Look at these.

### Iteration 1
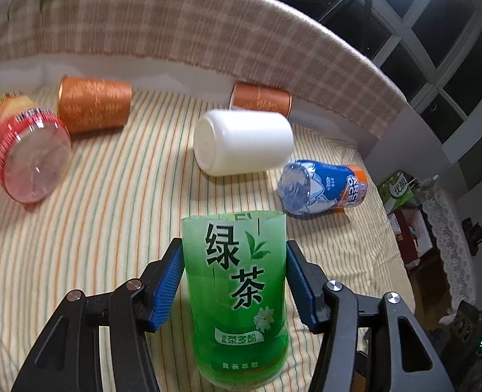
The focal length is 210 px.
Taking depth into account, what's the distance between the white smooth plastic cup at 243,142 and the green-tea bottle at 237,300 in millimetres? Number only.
149

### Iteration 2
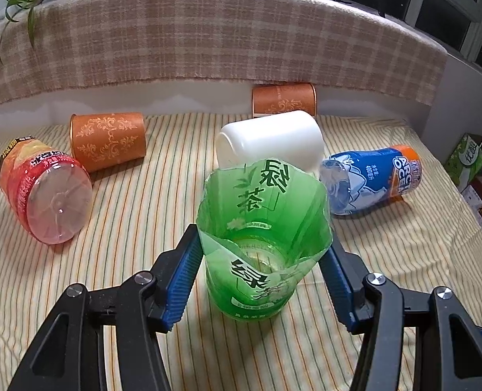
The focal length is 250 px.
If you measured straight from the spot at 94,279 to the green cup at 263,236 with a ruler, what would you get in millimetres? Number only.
156
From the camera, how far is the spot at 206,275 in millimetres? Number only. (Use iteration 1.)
100
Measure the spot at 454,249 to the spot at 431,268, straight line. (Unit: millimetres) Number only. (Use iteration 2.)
64
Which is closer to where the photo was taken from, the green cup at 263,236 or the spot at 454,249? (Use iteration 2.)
green cup at 263,236
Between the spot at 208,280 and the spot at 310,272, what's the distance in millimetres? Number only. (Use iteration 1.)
50
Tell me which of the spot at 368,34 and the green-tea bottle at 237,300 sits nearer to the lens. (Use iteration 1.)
green-tea bottle at 237,300
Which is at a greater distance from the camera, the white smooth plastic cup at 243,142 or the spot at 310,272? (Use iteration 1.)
white smooth plastic cup at 243,142
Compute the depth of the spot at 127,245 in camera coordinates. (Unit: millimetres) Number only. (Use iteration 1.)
162
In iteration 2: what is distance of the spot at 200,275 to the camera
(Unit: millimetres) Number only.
201
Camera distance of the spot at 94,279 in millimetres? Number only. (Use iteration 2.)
181
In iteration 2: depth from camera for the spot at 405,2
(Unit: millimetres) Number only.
788
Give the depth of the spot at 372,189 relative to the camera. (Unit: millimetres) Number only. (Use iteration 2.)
216
